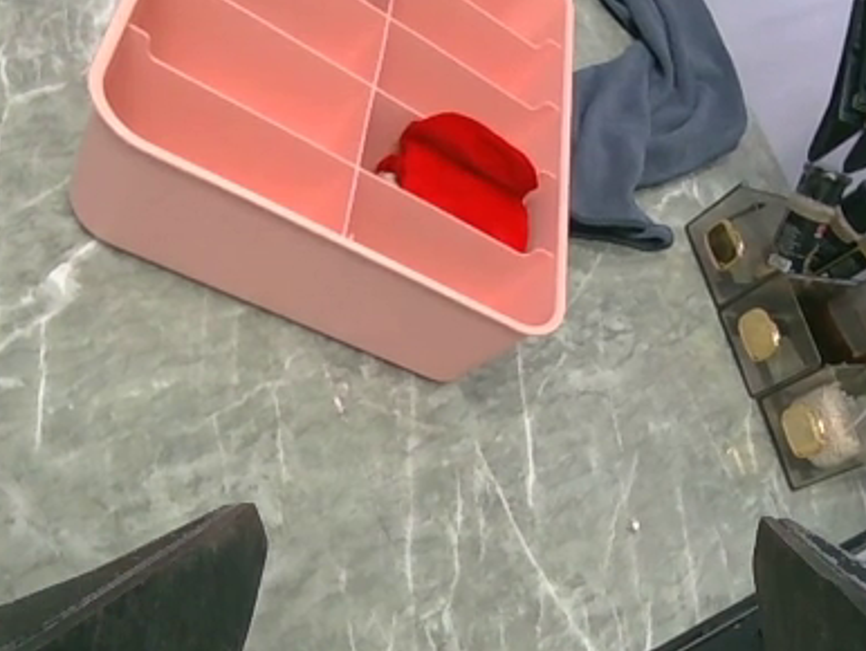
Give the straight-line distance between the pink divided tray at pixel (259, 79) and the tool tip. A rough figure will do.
Around 390 mm
